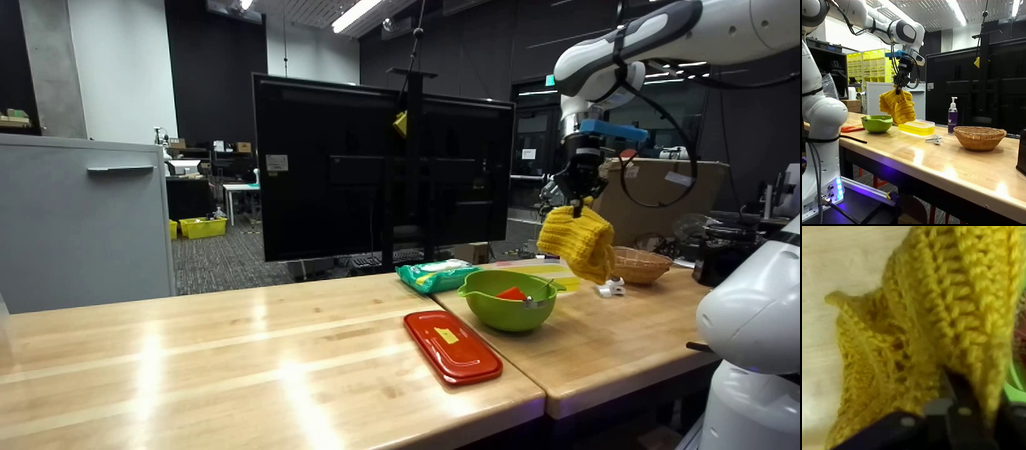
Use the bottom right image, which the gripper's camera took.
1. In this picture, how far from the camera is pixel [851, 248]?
39.1 cm
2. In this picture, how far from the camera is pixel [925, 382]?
16.4 cm
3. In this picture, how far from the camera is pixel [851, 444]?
10.7 cm
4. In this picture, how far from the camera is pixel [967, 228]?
15.7 cm
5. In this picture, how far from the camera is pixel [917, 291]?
16.2 cm
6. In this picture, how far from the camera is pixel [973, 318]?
15.0 cm
